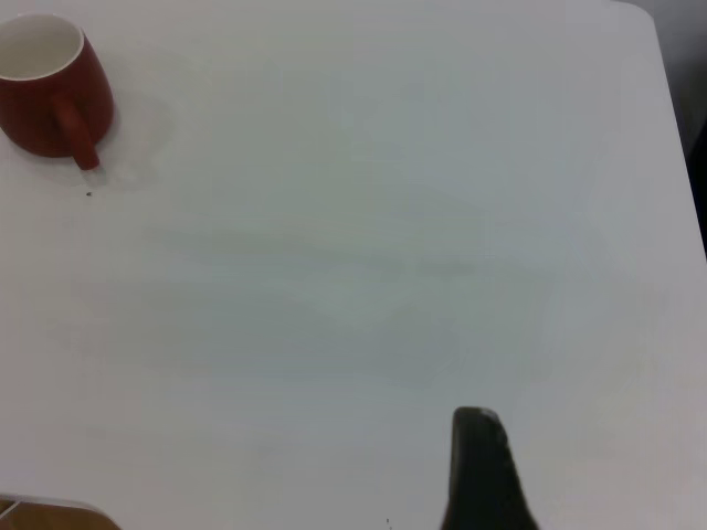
Quick one: the spot at pixel (497, 135) nearer the lens than the red cup at (50, 89)? (yes/no)
No.
What distance is the spot at pixel (640, 435) from the camera at?
Approximately 479 mm.
how far away is the spot at pixel (150, 63) from the camera in this shot
Approximately 635 mm.
Which is farther from the spot the photo was taken from, the spot at pixel (470, 61) or the spot at pixel (682, 445)?
The spot at pixel (470, 61).
How far back from the lens is the spot at pixel (349, 43)?
Approximately 661 mm.
I want to know how far the red cup at (50, 89) is from the spot at pixel (386, 353).
Approximately 319 mm.
